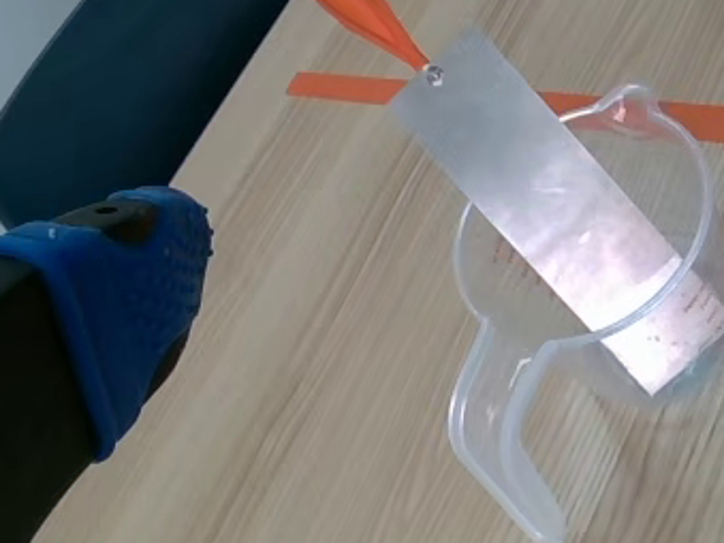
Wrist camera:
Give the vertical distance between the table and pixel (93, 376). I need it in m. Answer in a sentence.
It's 0.248 m up.

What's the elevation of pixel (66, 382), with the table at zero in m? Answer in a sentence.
Its height is 0.252 m.

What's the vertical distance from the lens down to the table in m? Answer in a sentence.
It's 0.301 m up.

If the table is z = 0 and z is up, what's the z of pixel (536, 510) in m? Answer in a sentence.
Its height is 0.039 m.

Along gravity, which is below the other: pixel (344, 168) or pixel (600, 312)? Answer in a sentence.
It's pixel (344, 168).

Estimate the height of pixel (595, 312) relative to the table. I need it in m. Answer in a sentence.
Its height is 0.085 m.

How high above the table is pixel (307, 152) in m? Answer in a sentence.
It's 0.000 m up.

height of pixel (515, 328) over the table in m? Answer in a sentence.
Its height is 0.081 m.

